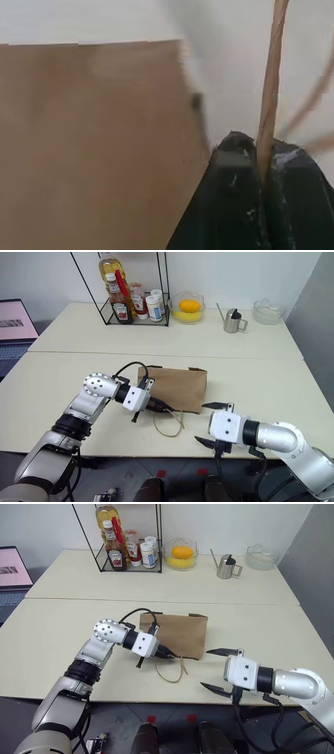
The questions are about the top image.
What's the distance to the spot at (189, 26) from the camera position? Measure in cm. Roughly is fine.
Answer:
Roughly 21 cm.
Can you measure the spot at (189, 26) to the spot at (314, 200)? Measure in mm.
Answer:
I get 156 mm.
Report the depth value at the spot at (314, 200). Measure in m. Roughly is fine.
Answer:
It's 0.07 m away.
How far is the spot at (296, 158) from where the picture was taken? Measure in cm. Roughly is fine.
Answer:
8 cm from the camera.
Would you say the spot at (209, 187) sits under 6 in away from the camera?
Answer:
Yes
